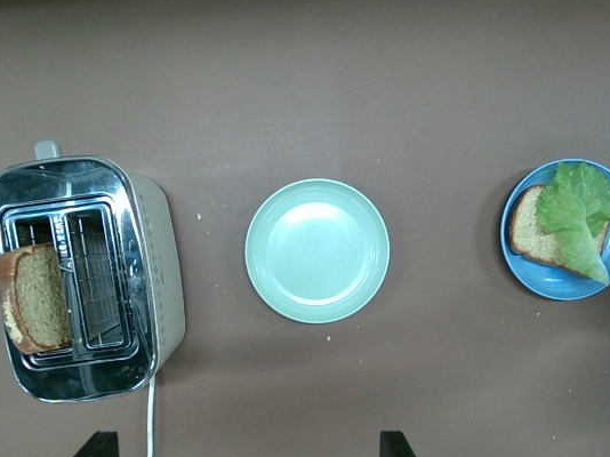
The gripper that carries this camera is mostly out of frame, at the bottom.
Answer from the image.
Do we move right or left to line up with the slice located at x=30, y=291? left
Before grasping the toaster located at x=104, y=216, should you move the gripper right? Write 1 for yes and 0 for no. 0
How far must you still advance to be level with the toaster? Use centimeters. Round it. about 28 cm
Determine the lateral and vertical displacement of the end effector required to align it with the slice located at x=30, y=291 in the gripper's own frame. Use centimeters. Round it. left 23 cm and up 2 cm
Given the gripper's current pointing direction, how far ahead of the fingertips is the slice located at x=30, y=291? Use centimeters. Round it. about 26 cm
